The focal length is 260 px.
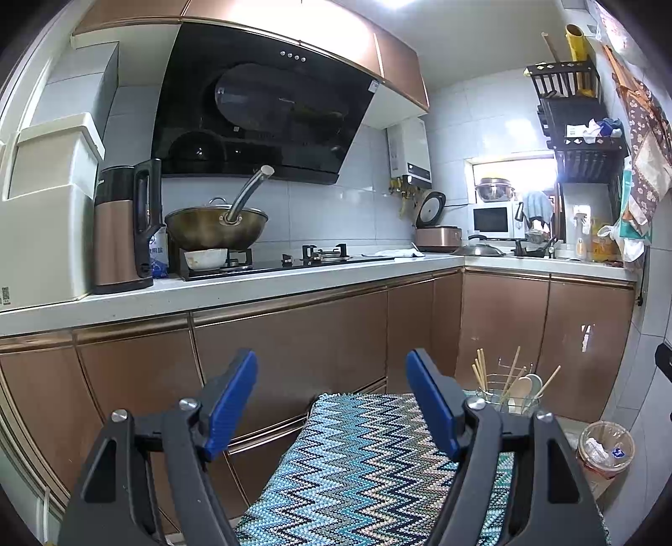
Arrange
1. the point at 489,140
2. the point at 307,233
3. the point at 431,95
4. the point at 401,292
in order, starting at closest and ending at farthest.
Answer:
1. the point at 401,292
2. the point at 307,233
3. the point at 489,140
4. the point at 431,95

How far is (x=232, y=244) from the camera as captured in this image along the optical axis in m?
0.691

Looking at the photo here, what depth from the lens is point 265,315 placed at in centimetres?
53.7

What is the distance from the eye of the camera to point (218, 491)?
1.535 feet

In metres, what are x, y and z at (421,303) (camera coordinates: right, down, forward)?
(0.333, 0.077, 0.922)

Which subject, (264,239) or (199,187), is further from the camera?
(264,239)

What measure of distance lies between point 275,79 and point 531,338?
147.3 cm

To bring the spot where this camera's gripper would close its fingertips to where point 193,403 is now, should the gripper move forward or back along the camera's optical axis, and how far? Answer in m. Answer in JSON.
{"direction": "back", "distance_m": 0.049}

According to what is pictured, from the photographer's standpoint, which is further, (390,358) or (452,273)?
(452,273)

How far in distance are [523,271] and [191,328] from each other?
3.962 feet

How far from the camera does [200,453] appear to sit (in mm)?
65

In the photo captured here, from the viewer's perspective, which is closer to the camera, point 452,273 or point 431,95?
point 452,273

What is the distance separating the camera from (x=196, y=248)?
0.637 metres

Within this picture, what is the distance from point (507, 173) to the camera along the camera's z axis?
1370mm

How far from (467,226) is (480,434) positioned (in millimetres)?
1824

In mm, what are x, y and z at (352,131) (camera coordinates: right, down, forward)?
(91, -711, 1059)

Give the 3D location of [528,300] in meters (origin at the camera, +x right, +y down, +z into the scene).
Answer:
(0.862, 0.079, 0.891)

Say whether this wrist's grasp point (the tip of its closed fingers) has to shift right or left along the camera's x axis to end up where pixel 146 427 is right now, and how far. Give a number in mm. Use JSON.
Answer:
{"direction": "left", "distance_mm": 70}

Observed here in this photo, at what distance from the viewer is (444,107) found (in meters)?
1.528

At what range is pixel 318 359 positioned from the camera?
641 millimetres

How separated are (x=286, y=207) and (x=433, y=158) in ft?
4.172

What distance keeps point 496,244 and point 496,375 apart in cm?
85.9

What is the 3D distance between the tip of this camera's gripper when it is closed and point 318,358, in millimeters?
537

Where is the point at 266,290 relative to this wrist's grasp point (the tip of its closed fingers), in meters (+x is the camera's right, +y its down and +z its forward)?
(-0.138, -0.019, 0.400)

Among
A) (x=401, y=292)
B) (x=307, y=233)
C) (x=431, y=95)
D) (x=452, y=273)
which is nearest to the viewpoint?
(x=401, y=292)

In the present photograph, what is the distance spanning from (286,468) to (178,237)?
0.635 metres

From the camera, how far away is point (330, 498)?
31.8 centimetres
